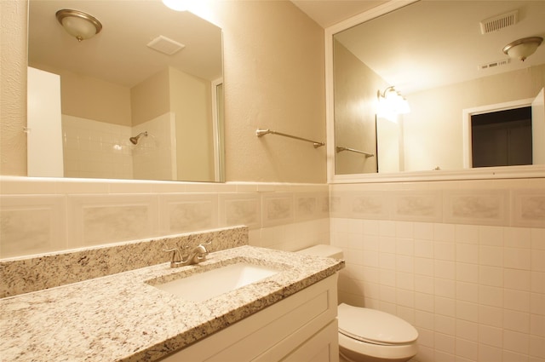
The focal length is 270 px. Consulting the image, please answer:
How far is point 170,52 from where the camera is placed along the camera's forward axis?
3.63 ft

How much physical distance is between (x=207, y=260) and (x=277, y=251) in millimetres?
278

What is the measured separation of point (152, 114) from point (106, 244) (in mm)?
493

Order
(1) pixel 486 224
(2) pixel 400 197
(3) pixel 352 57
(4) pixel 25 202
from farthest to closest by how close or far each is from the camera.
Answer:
(3) pixel 352 57, (2) pixel 400 197, (1) pixel 486 224, (4) pixel 25 202

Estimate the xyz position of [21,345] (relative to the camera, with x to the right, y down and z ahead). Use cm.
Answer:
(-43, 28, 46)

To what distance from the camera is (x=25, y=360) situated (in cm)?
41

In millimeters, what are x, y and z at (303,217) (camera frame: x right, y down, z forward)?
(197, 232, 1699)

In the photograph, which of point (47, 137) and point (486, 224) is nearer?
point (47, 137)

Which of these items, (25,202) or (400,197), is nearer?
(25,202)

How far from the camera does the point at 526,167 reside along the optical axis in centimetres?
136

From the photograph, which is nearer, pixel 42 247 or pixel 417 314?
pixel 42 247

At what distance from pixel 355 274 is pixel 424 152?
3.05 ft

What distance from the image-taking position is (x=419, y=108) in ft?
5.83

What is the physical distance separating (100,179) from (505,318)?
196 centimetres

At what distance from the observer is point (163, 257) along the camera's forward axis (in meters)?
0.96

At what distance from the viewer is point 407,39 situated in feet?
5.93

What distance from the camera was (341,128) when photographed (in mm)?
2041

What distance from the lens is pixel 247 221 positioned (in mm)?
1320

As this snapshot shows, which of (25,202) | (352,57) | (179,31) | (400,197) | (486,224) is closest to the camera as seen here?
(25,202)

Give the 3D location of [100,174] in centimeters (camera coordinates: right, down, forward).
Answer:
(-55, -2, 87)

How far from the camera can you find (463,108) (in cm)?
159

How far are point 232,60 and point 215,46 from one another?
4.5 inches

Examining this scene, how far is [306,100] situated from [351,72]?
51cm
